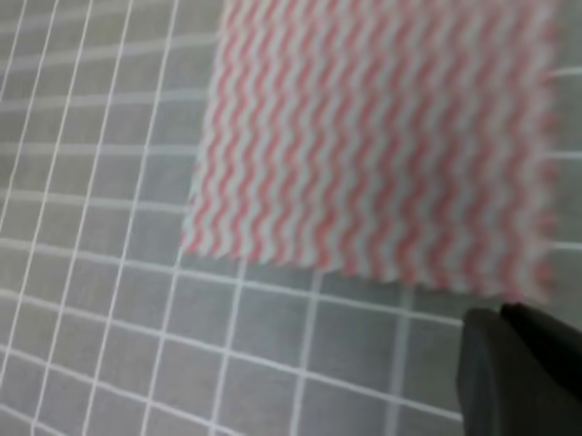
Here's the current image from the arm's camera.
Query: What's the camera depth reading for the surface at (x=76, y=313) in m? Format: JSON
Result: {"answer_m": 0.370}
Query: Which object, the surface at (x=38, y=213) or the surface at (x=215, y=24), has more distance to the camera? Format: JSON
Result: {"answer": "surface at (x=38, y=213)"}
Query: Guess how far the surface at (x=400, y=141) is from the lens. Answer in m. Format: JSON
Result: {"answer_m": 0.272}
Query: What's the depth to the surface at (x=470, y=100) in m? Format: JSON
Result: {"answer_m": 0.258}
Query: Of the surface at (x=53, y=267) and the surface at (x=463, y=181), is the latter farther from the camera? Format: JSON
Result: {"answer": false}
